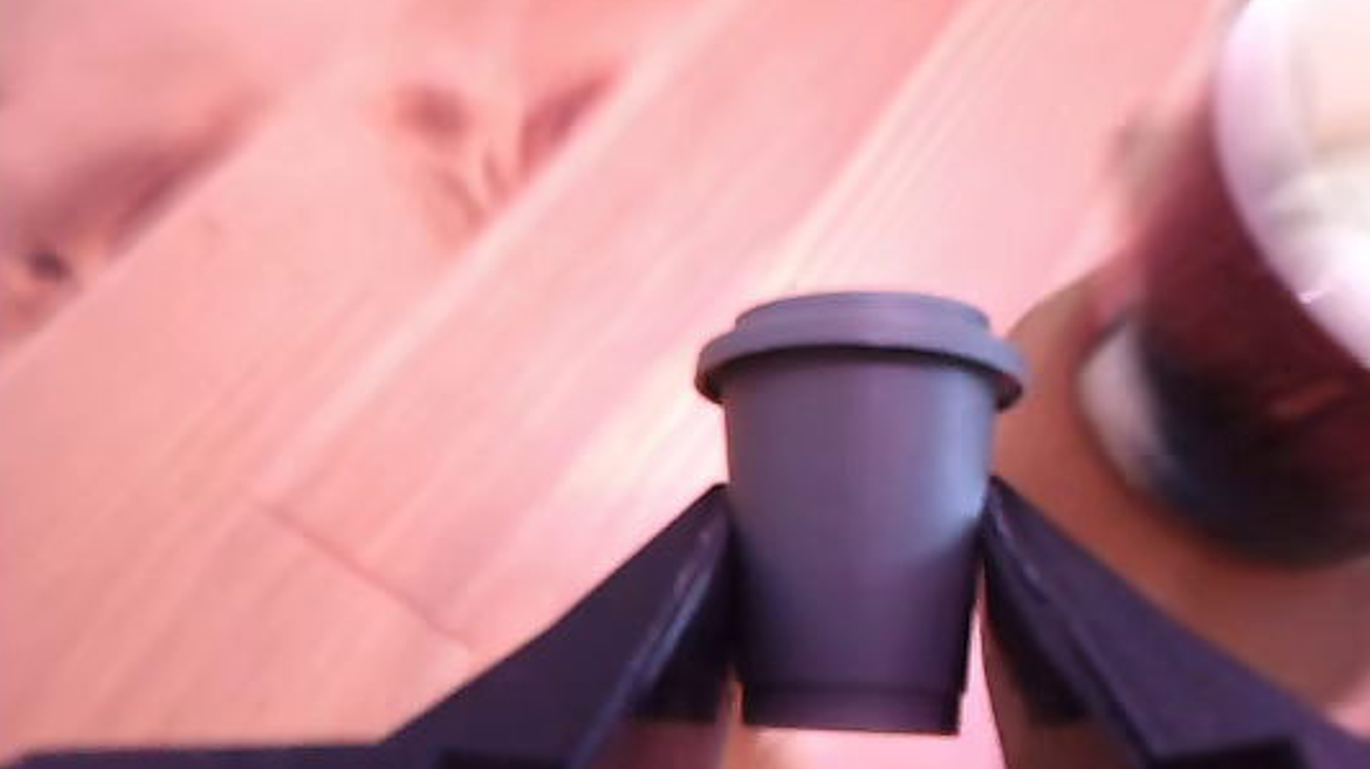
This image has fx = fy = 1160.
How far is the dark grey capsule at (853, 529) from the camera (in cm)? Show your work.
True span ≈ 4.0 cm
Endpoints: (846, 728), (863, 291)
Span in pixels = √((863 - 846)² + (728 - 291)²) = 437 px
Depth = focal length × true span / span in pixels = 1160 × 4.0 / 437 = 10.6 cm
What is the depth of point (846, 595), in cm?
10.7
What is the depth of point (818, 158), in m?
0.233
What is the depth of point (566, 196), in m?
0.221
